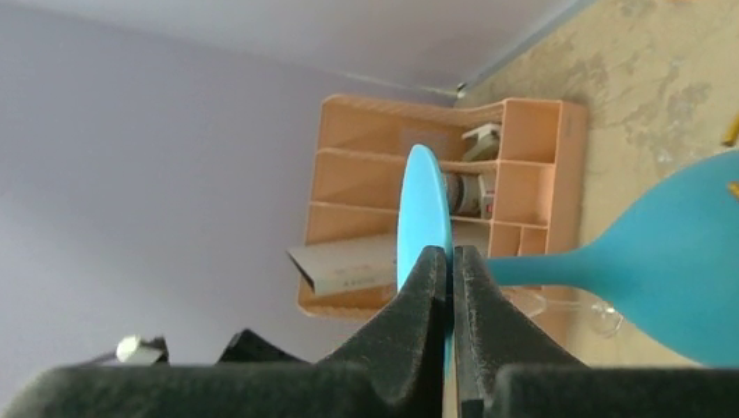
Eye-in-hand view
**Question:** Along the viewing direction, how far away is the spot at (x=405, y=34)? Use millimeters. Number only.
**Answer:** 953

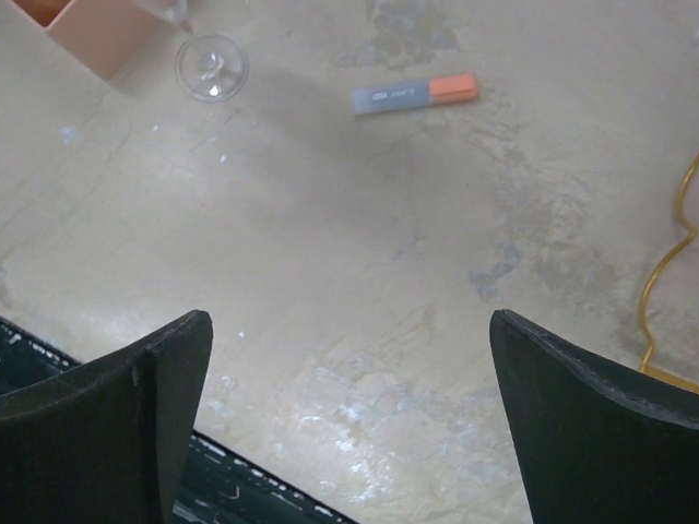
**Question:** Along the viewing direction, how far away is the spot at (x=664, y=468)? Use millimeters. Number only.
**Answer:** 66

